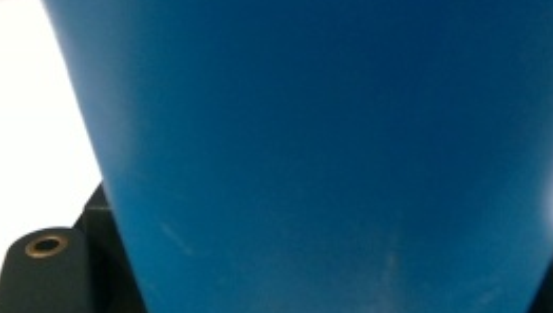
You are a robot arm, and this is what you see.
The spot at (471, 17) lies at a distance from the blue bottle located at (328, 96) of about 0.5 inches.
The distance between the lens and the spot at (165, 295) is 2.6 inches.
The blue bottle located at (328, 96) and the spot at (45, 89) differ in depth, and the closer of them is the blue bottle located at (328, 96).
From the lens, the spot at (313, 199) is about 1.9 inches away.
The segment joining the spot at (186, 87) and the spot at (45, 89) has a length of 9.7 inches.
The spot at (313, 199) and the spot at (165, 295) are 1.2 inches apart.
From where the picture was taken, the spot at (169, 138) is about 1.8 inches away.
